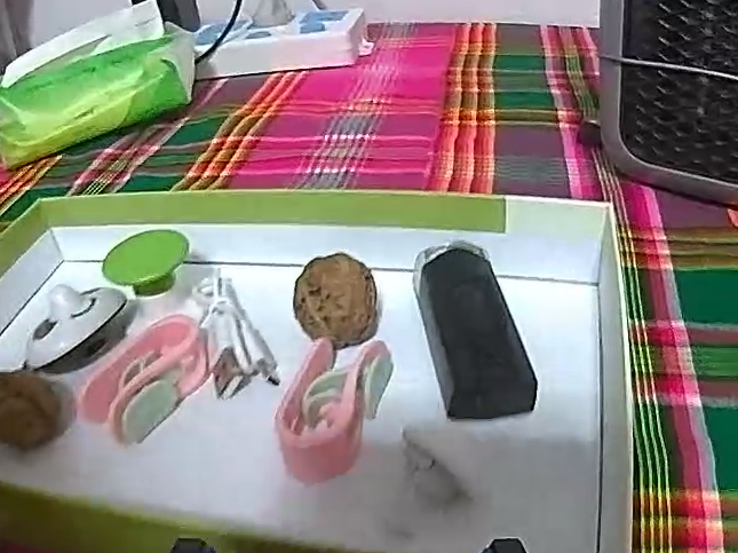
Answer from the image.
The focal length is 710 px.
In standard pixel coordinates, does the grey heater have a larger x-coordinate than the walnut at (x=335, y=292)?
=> yes
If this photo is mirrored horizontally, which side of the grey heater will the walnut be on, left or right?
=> right
